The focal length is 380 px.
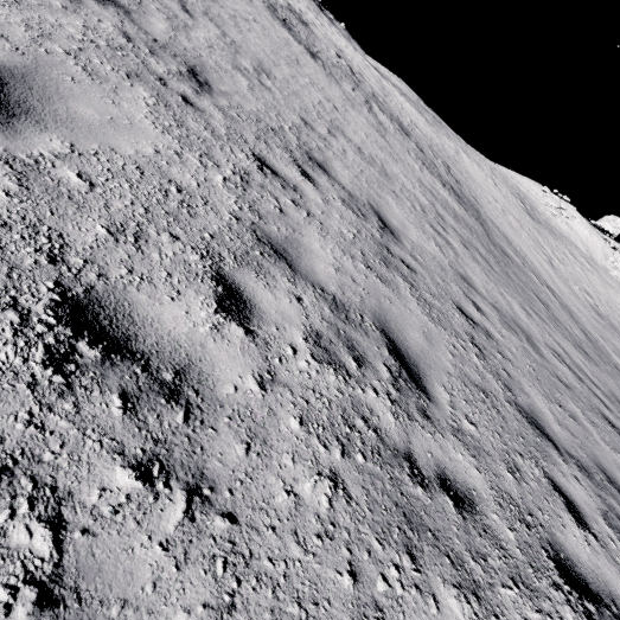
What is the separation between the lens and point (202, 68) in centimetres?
704

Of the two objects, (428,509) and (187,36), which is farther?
(187,36)

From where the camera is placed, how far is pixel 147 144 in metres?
3.96

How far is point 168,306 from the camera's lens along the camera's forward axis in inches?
102

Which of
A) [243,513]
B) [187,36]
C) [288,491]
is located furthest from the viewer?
[187,36]

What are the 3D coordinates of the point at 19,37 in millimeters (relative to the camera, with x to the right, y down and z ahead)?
(-2821, -2664, 3910)

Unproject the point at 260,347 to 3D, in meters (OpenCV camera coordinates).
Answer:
(-0.36, 0.28, 2.82)

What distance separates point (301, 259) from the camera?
13.8 ft

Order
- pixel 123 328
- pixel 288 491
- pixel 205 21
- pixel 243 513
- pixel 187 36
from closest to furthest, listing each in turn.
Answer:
pixel 243 513, pixel 288 491, pixel 123 328, pixel 187 36, pixel 205 21

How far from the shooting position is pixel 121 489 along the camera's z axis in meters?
1.66

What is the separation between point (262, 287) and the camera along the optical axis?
11.1 feet

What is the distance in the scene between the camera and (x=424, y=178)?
14.3m

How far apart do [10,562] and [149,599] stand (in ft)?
1.60

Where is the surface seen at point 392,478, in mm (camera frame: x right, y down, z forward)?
(596, 1195, 2650)

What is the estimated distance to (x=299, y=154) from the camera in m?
7.09

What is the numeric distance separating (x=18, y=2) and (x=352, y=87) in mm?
15357

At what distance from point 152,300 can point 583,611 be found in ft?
13.1

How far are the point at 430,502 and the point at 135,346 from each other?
2.27m

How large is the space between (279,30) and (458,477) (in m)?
16.9

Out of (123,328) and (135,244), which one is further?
(135,244)

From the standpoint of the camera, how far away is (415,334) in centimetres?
456

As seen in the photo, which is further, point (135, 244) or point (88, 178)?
point (88, 178)

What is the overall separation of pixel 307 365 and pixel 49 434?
5.61ft
